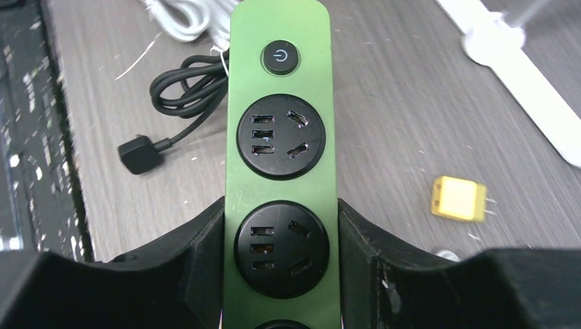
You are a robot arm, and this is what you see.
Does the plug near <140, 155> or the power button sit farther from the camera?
the plug
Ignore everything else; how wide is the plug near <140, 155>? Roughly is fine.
~2 in
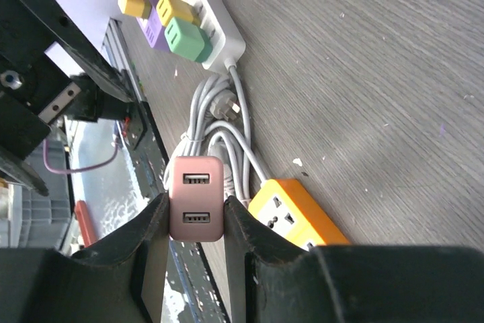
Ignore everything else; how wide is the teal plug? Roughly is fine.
~2 in
